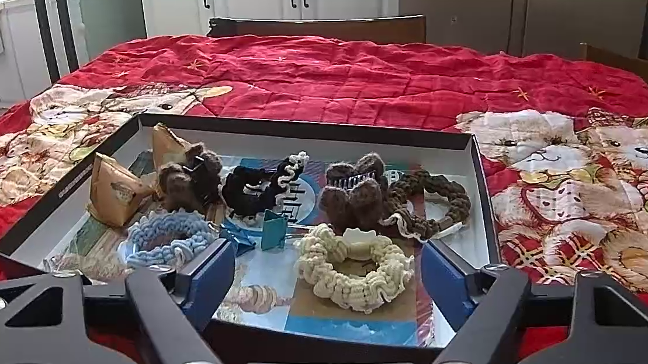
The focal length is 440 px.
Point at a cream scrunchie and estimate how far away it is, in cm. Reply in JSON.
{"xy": [324, 248], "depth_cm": 25.3}
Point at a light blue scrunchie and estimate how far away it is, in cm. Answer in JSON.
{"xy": [151, 227], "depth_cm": 28.1}
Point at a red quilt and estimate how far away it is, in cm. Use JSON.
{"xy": [437, 101], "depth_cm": 50.0}
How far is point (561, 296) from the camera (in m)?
0.081
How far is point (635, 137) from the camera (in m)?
0.408
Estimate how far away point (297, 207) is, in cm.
32.9
